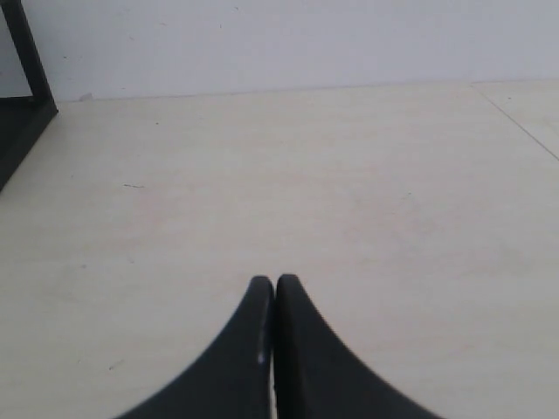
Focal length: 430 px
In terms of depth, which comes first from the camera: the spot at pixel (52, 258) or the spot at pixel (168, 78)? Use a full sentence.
Of the two, the spot at pixel (52, 258) and the spot at pixel (168, 78), the one nearest the camera is the spot at pixel (52, 258).

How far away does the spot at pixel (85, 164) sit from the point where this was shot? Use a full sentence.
From where the picture was taken, the spot at pixel (85, 164) is about 50.1 centimeters away.

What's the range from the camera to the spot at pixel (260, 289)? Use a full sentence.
Seen from the camera, the spot at pixel (260, 289) lies at a depth of 10.5 centimeters.

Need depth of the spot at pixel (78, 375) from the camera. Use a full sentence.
Seen from the camera, the spot at pixel (78, 375) lies at a depth of 28.5 centimeters.

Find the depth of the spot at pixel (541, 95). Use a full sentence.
Relative to the camera, the spot at pixel (541, 95) sits at a depth of 61.5 centimeters.

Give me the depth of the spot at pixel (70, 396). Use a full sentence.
The camera depth at the spot at pixel (70, 396) is 27.4 centimeters.

